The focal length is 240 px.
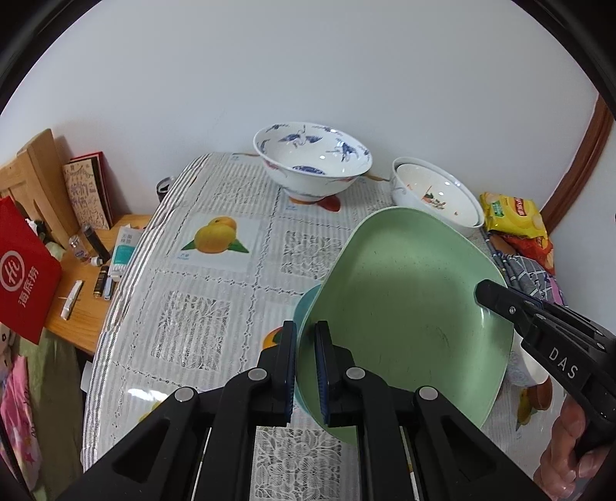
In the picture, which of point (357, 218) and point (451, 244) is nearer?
point (451, 244)

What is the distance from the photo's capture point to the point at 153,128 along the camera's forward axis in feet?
1.170

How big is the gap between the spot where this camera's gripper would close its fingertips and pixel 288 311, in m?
0.119

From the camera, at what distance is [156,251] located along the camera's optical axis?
0.262 meters

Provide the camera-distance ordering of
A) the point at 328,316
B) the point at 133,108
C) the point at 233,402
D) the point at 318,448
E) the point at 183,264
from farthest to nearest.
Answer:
the point at 133,108
the point at 183,264
the point at 318,448
the point at 328,316
the point at 233,402

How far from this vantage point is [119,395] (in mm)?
158

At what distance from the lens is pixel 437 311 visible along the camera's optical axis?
0.144m

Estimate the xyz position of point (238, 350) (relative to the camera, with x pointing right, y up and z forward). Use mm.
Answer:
(-64, -80, 215)

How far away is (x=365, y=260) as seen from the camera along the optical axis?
144 millimetres

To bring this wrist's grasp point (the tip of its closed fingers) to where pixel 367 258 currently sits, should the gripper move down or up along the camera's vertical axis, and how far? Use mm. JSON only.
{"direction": "up", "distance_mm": 41}

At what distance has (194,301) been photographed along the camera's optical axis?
236 millimetres

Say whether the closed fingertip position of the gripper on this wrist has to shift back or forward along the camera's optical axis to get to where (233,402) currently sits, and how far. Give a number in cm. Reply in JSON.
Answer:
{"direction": "back", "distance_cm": 6.9}

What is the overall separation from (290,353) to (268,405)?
0.025 metres

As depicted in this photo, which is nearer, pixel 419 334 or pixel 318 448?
pixel 419 334

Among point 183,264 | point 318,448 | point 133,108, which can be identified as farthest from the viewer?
point 133,108

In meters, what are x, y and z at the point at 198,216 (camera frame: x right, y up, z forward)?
(-0.149, 0.074, 0.305)

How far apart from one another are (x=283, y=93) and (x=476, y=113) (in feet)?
1.286

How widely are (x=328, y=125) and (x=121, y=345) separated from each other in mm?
464

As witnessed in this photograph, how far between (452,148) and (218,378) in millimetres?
566

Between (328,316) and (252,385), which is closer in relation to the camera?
(252,385)

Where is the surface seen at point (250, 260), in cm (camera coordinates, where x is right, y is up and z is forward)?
(-6.4, 1.0, 27.8)

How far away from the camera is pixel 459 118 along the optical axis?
330mm

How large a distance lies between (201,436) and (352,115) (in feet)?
1.539

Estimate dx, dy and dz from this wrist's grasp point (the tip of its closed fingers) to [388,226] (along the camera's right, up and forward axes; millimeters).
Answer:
(56, 62, 16)

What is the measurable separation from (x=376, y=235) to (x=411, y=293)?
4.5 centimetres

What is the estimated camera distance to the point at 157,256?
0.847 ft

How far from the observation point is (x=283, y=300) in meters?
0.254
